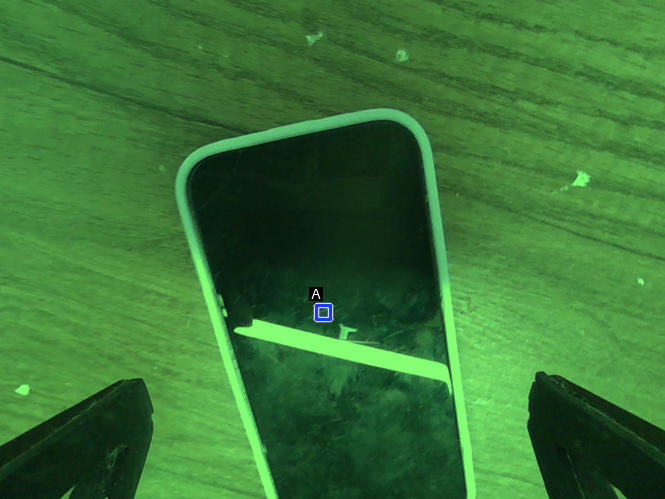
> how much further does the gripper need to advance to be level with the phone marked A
That'd be 0.037m.
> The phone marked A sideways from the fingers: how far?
Around 0.005m to the left.
